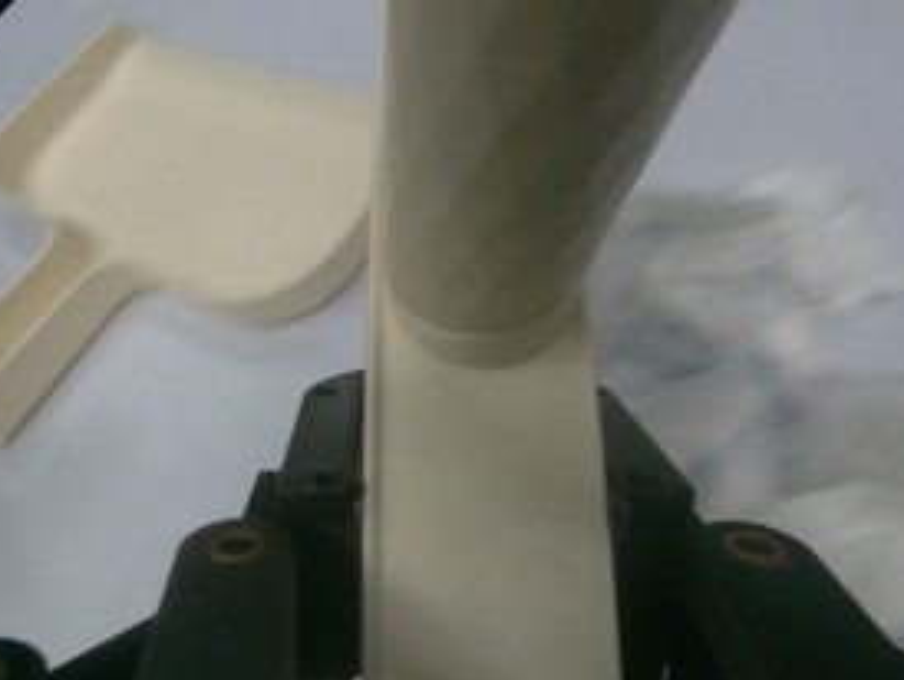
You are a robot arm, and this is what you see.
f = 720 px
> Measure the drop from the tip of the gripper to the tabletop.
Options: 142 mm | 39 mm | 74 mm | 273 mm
74 mm
